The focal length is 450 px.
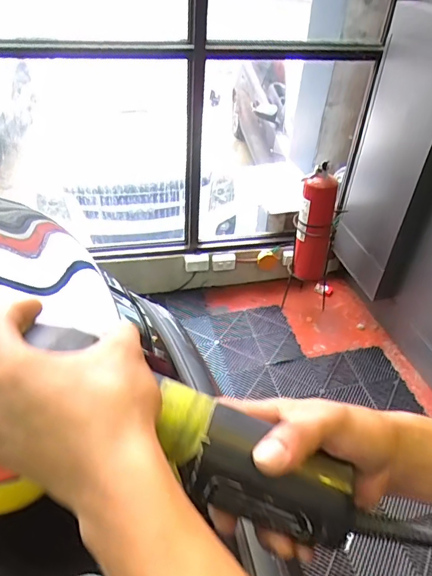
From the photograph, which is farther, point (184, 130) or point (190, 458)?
point (184, 130)

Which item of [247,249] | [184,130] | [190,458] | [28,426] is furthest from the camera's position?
[184,130]

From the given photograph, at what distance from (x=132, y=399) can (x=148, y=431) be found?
0.02 metres

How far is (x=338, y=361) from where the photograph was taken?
1984mm

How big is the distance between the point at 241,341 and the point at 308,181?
2.484 ft

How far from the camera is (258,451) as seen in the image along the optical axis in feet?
0.87

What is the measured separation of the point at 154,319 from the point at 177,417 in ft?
2.70

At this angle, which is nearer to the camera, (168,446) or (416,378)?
(168,446)

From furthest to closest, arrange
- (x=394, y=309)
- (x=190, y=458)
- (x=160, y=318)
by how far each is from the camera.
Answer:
(x=394, y=309) → (x=160, y=318) → (x=190, y=458)

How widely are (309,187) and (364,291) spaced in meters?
0.64

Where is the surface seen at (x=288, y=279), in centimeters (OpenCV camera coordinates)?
(35.8, -4.3, 224.1)

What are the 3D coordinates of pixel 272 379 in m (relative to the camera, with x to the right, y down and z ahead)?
(0.246, 0.396, 1.961)

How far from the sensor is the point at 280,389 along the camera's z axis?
6.372 ft

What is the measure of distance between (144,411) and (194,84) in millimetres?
1732

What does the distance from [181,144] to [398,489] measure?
248.3 centimetres

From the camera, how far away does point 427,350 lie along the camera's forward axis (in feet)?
6.22

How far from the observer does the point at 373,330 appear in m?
2.13

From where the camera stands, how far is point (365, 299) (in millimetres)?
2198

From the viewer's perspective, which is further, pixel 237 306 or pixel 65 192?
pixel 65 192

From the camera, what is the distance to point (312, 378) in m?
1.95

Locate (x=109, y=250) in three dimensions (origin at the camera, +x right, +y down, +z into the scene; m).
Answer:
(-0.482, -0.169, 2.054)

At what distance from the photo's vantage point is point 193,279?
88.38 inches

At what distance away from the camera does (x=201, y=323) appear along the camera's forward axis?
2.14 m
